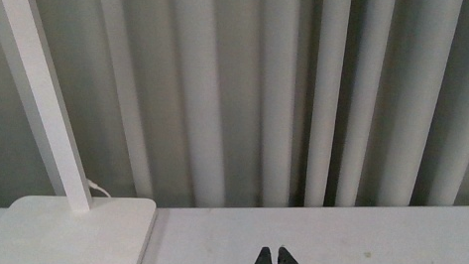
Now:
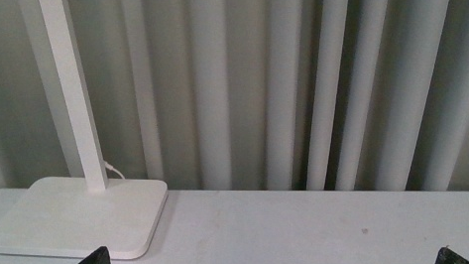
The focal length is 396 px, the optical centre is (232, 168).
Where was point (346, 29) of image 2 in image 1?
[348, 34]
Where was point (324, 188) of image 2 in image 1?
[324, 202]
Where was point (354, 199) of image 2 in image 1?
[356, 217]
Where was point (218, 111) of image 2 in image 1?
[210, 123]
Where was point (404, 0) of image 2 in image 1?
[411, 3]
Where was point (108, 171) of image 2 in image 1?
[92, 189]
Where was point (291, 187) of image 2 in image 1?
[288, 201]
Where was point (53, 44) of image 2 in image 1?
[23, 59]
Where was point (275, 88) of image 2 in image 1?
[270, 99]
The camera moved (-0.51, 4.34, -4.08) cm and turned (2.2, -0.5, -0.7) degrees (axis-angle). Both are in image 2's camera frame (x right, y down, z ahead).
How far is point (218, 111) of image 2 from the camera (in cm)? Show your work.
In image 1: (210, 123)
Lens distortion: small
Corrected for the turn = (210, 123) rotated by (-2.2, 0.5, 0.7) degrees = (214, 138)
Parallax in y = 138 - 111 = 27 px
Pixels from centre = 138 - 168 = -30 px
Depth = (focal length * move down - pixels from centre * move ahead) / parallax = (396 * 4.34 - (-30) * (-4.08)) / 27 = (1718.64 - 122.4) / 27 = 1596.24 / 27 = 59.1 cm
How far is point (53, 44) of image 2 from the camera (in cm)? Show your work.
In image 1: (23, 59)
Lens distortion: small
Corrected for the turn = (23, 59) rotated by (-2.2, 0.5, 0.7) degrees = (31, 73)
Parallax in y = 73 - 44 = 29 px
Pixels from centre = 73 - 168 = -95 px
Depth = (focal length * move down - pixels from centre * move ahead) / parallax = (396 * 4.34 - (-95) * (-4.08)) / 29 = (1718.64 - 387.6) / 29 = 1331.04 / 29 = 45.9 cm
